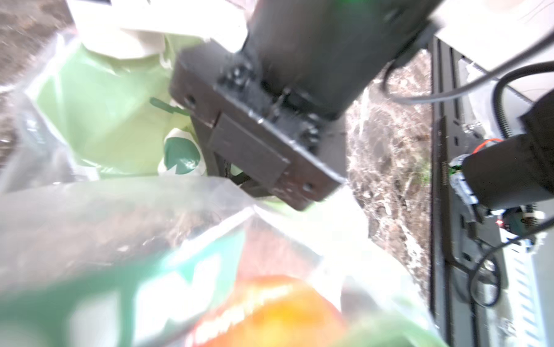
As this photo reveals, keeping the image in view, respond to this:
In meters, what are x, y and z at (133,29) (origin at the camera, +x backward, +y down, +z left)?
(-0.089, -0.061, 0.065)

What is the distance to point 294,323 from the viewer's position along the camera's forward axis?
0.465ft

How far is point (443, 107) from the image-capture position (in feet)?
1.053

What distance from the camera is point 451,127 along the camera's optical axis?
0.942ft

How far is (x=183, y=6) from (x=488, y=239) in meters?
0.326

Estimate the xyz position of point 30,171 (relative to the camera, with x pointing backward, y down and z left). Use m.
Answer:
(-0.128, -0.001, 0.160)

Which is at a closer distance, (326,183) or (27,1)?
(326,183)

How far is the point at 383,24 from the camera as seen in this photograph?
60 millimetres

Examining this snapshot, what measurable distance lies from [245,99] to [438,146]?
0.311m

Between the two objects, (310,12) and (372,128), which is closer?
(310,12)

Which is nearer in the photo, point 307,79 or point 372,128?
point 307,79

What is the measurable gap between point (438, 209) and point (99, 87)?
319 millimetres

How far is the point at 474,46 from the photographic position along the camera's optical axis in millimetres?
406

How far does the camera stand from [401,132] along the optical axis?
26.8cm

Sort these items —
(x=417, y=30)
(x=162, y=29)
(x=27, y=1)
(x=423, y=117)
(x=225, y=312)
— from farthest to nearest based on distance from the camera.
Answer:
(x=423, y=117) > (x=27, y=1) > (x=225, y=312) > (x=162, y=29) > (x=417, y=30)

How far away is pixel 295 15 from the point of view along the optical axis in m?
0.064

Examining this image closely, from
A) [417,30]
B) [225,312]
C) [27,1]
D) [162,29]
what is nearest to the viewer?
[417,30]

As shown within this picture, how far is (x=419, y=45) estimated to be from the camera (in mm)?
66

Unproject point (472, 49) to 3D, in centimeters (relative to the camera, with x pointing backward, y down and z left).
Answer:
(-41.1, -22.7, -38.1)

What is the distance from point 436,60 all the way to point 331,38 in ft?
1.419

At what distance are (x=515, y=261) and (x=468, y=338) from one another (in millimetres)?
119

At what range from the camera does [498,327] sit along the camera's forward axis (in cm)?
20.0

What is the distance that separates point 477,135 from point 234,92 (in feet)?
1.246
